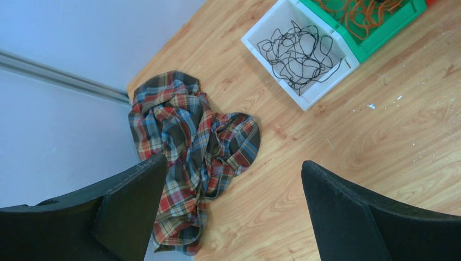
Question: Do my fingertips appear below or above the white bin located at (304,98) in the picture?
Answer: below

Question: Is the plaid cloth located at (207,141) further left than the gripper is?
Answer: yes

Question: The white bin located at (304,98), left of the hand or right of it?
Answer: right

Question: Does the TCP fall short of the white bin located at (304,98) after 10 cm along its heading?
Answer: yes

